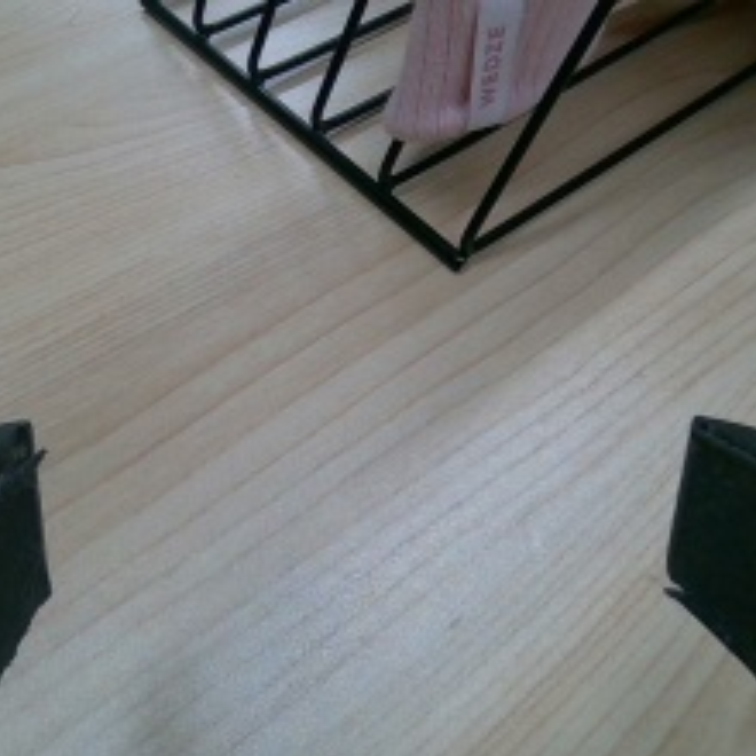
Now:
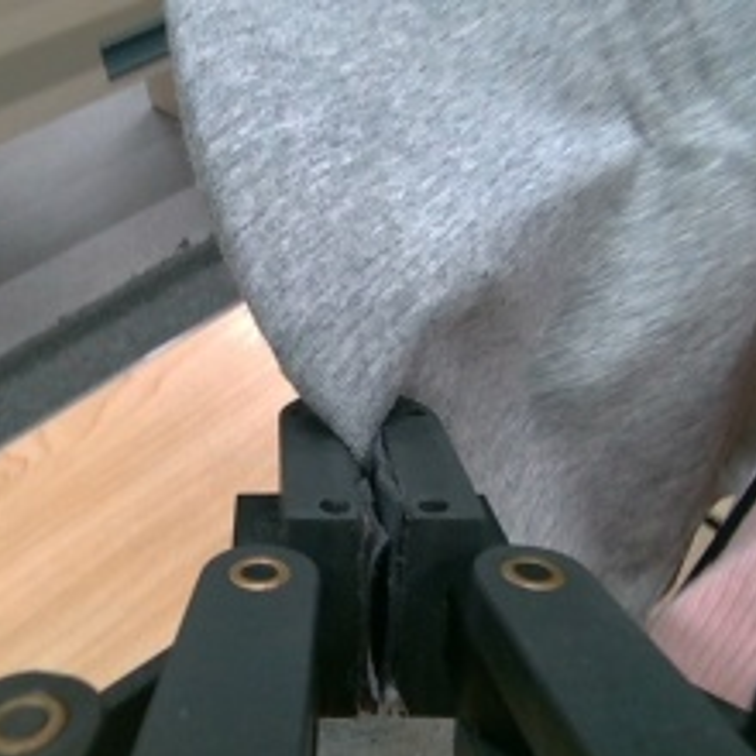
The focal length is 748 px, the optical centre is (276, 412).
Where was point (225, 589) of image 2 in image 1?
on the gripper
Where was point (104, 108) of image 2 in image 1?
out of view
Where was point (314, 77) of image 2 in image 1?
out of view
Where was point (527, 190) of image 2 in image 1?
out of view
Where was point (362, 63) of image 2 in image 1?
out of view
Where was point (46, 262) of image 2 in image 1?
out of view
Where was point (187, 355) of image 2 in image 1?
out of view
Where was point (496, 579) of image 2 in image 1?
on the gripper
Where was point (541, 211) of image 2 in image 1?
out of view
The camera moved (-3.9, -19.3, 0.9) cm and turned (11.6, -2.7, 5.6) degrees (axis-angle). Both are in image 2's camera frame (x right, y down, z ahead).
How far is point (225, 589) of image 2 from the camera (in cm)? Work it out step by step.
In image 1: it moves with the camera, so can't triangulate
Estimated depth ≈ 6.9 cm
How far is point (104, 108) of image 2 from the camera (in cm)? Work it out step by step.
In image 1: out of view, so can't triangulate
Estimated depth ≈ 198.5 cm
